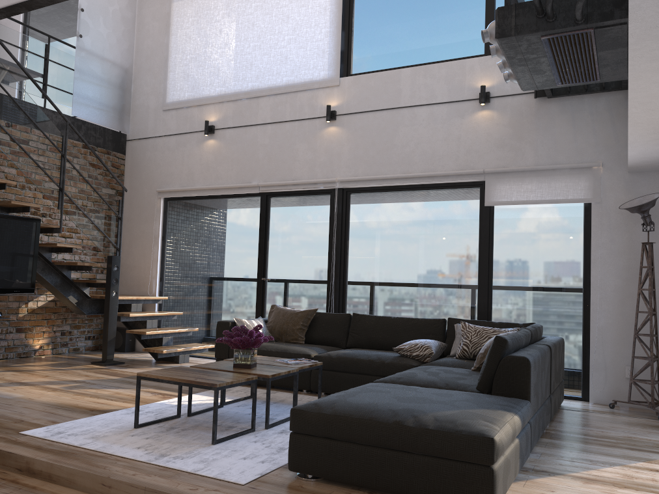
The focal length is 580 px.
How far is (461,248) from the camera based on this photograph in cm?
583

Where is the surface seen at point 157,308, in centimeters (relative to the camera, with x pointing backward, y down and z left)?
(-756, 80, 225)

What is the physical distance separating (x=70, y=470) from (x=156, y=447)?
492 millimetres

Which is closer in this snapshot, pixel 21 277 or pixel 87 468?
pixel 87 468

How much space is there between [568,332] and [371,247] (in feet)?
7.05

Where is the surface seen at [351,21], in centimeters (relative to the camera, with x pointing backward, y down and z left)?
(-658, -255, -25)

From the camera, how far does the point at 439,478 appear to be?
2.47 metres

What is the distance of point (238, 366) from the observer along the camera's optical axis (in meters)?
4.01

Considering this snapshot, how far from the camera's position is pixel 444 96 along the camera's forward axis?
595 cm

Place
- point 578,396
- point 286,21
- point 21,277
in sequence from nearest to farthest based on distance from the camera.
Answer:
point 578,396, point 21,277, point 286,21

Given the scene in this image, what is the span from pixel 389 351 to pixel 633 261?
2279 mm

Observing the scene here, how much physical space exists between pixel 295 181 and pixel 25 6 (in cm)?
341

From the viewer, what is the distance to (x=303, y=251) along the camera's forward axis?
6.67 metres

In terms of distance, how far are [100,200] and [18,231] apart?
1.04 meters

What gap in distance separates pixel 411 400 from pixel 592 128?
3604mm

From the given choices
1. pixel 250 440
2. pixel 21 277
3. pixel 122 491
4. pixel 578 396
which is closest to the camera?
pixel 122 491

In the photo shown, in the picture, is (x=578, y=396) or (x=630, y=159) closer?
(x=630, y=159)

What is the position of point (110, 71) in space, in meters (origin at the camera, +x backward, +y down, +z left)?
(-7.68, -2.33, 2.90)

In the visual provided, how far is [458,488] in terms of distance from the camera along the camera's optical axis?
243 centimetres

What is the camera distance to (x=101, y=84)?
7.55 m

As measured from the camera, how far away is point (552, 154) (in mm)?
5422

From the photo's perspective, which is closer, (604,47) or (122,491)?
(122,491)

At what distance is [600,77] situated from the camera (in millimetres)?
4041
